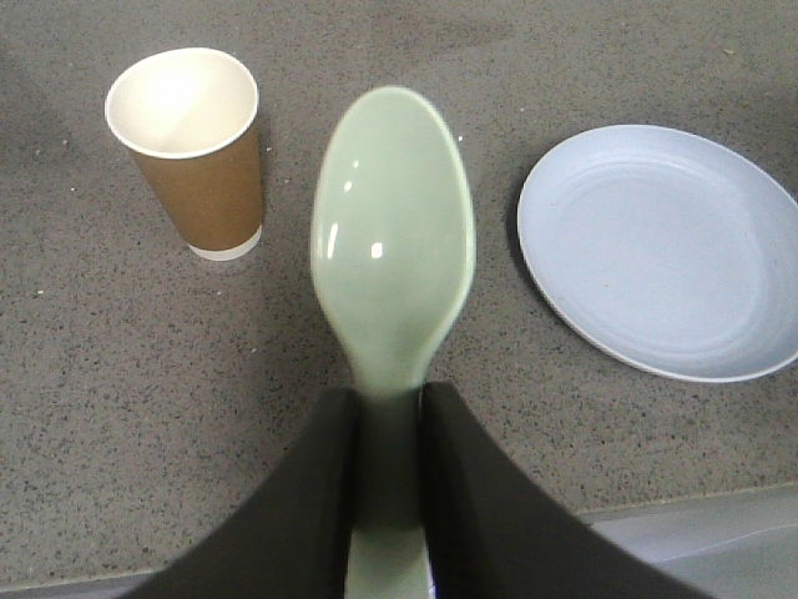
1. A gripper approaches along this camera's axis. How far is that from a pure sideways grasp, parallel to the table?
61°.
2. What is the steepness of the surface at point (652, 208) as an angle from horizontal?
2°.
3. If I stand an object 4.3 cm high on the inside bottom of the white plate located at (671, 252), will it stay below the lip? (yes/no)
No.
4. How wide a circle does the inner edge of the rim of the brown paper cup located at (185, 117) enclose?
8.2 cm.
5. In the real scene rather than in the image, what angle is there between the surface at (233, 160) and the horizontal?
84°.
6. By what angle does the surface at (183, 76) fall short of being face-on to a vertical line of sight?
70°.
